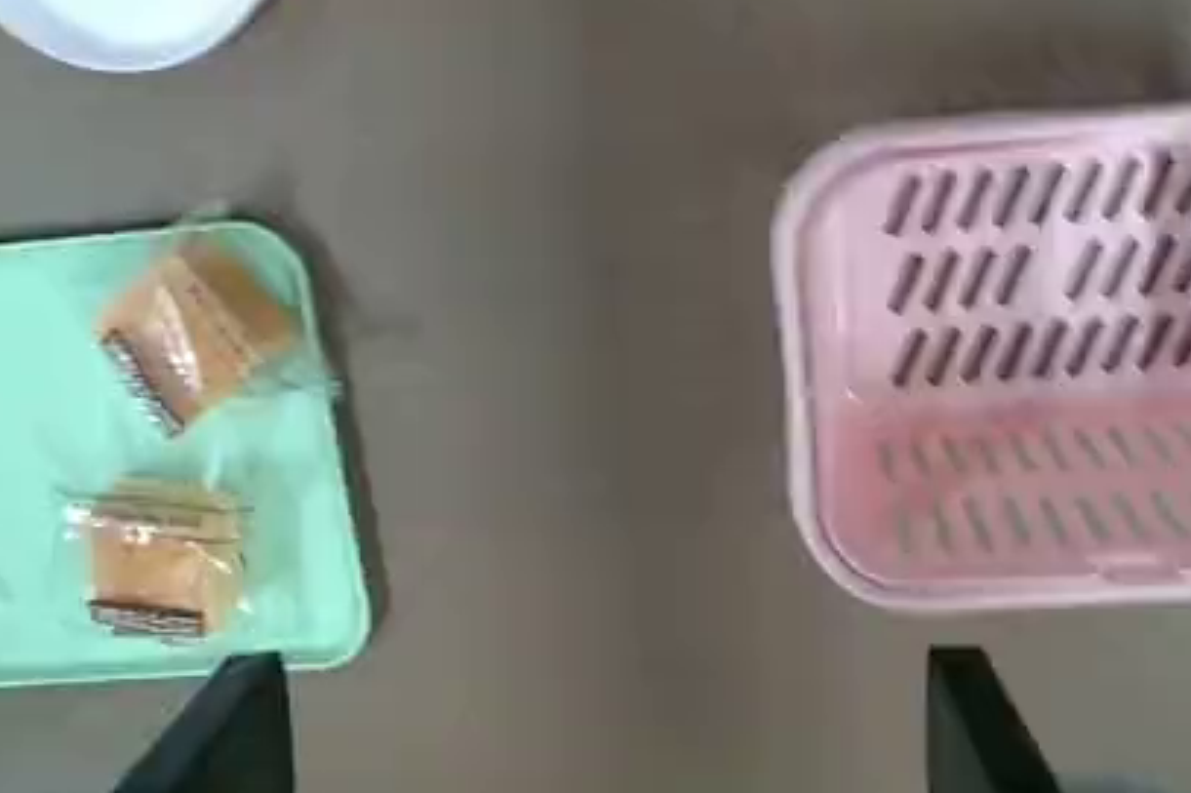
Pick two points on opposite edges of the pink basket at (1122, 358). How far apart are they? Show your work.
True span ~ 19.6 cm
Opposite edges: (1142, 113), (1170, 598)
Span in pixels = sqrt((1170 - 1142)**2 + (598 - 113)**2) = 486 px
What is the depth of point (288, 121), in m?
0.593
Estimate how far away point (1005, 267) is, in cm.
58.0
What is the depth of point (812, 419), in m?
0.452
